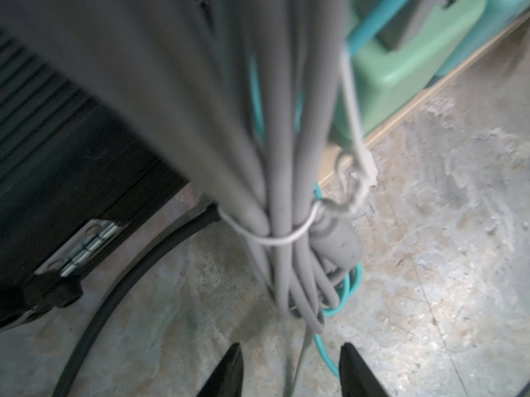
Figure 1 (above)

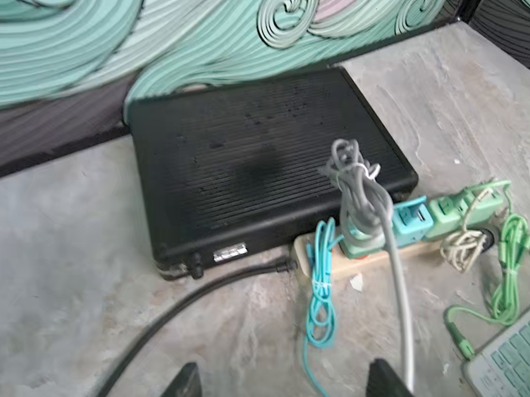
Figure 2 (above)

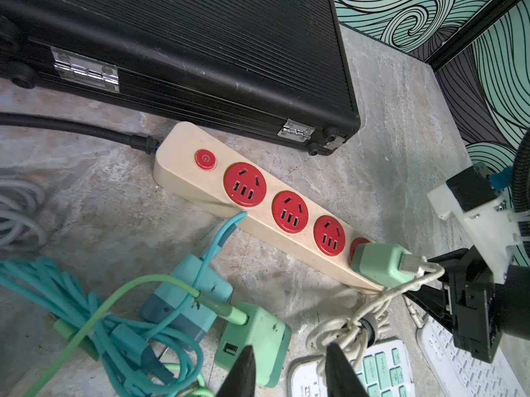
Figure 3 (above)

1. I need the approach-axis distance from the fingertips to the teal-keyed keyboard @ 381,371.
3.3 inches
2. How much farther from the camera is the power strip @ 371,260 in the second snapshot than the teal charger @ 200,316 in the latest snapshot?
8.1 inches
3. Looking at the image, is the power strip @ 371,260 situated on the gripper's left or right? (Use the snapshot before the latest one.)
right
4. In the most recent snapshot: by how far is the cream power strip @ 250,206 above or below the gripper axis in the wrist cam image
0.3 inches up
